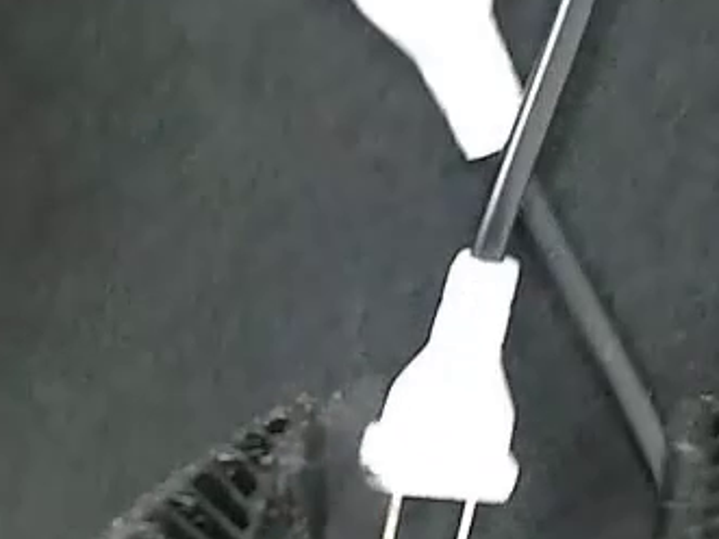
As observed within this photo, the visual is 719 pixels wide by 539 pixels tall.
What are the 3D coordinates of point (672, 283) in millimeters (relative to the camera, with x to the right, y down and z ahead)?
(49, 2, 153)

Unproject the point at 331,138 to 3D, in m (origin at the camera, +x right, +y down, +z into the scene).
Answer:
(-0.004, -0.019, 0.147)

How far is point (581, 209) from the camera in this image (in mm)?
149

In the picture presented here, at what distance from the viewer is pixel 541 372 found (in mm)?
158

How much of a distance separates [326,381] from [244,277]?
0.86 inches

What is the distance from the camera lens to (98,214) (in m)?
0.15

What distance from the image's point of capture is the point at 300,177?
0.489ft

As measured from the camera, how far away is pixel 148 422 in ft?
0.54

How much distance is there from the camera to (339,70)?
5.66 inches

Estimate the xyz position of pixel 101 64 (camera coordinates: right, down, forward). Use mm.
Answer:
(-37, -29, 145)

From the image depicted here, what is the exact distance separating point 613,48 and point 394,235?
0.04 m

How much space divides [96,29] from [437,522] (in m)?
0.10

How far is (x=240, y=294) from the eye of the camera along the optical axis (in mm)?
156

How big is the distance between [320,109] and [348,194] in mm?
13

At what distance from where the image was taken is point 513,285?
151mm

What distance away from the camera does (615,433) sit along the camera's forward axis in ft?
0.53

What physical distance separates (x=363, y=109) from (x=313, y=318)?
3.4 centimetres
